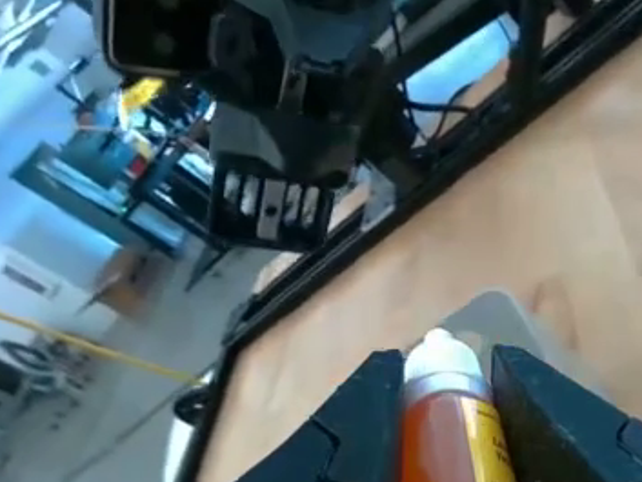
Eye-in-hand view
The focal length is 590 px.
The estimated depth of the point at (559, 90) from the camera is 51 cm.
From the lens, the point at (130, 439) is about 380 cm away.
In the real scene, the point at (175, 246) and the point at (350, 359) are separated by 481 cm, point to point.
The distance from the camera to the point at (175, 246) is 519 cm.
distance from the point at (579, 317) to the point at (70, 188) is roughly 507 cm
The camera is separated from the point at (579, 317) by 34 cm.
